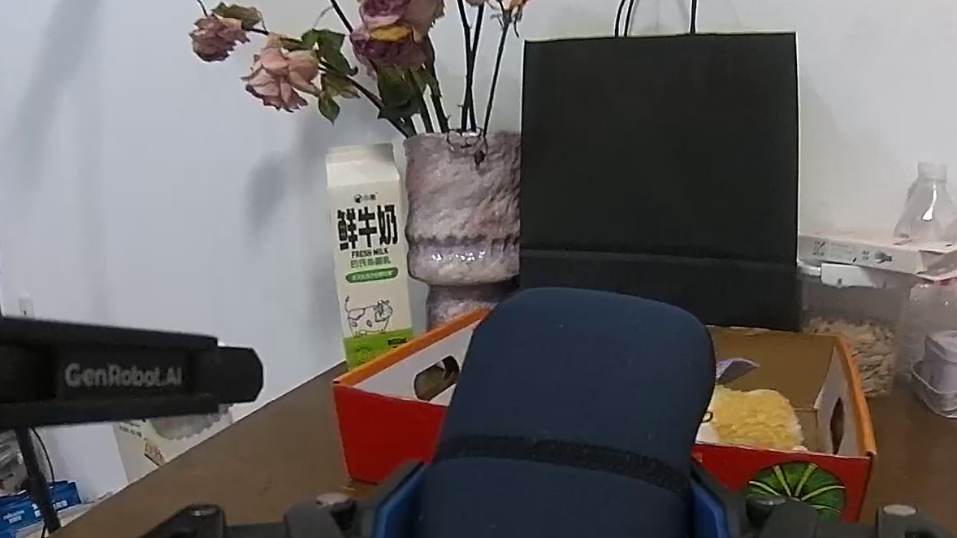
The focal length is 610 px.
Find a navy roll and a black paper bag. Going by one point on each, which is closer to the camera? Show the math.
Navy roll: pixel (556, 485), depth ~ 11.1 cm
Black paper bag: pixel (660, 147), depth ~ 50.4 cm
Comparison: 11.1 < 50.4
Closer to the camera: navy roll
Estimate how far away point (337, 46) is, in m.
0.563
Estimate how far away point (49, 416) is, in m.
0.084
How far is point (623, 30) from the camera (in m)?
0.586
